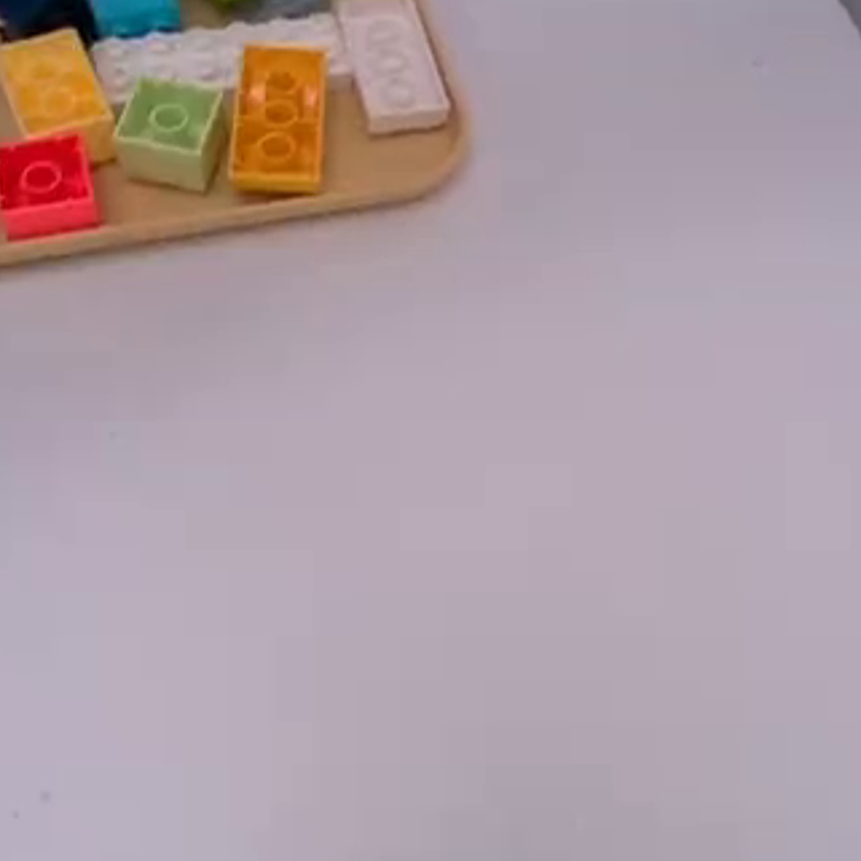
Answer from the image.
Q1. Looking at a see-through print of this image from behind, is the yellow block near column 46, row 71 to the right or left of the orange-yellow block near column 285, row 79?
A1. right

Q2. Numbering the items starting from the image's left edge, which gets number 1, the yellow block near column 46, row 71 or the orange-yellow block near column 285, row 79?
A2. the yellow block

